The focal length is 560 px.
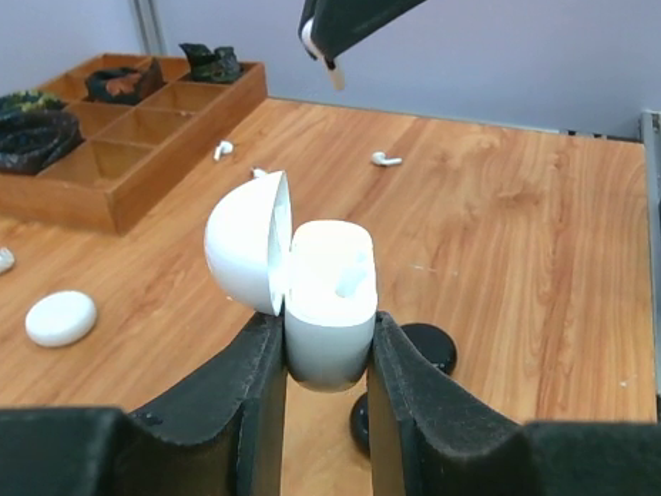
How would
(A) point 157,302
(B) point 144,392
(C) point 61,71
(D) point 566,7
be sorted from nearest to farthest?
1. (B) point 144,392
2. (A) point 157,302
3. (D) point 566,7
4. (C) point 61,71

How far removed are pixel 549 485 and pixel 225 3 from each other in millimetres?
890

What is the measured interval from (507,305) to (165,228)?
31.2 centimetres

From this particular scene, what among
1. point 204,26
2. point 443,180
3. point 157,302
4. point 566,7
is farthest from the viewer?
point 204,26

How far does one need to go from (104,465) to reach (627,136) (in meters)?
0.799

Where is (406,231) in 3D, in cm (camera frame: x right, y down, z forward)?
(6.9, -1.5, 50.3)

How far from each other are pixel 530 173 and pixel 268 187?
503 millimetres

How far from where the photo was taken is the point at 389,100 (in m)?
0.809

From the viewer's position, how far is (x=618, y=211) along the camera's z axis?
512mm

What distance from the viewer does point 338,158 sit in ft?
2.037

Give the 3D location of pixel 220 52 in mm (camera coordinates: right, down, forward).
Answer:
(-143, -254, 720)

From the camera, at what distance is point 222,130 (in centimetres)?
66.7

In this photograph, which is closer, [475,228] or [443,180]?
[475,228]

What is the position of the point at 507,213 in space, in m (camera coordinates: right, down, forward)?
(0.165, -0.033, 0.519)

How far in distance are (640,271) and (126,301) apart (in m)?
0.412

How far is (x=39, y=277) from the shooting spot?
0.472 meters

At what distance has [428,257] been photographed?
0.470 meters

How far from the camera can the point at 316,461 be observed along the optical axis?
322mm

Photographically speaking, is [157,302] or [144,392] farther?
[157,302]

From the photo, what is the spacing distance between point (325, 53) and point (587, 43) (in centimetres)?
59.2

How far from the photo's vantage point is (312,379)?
0.409 feet

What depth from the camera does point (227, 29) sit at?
2.767 ft

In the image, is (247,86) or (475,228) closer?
(475,228)
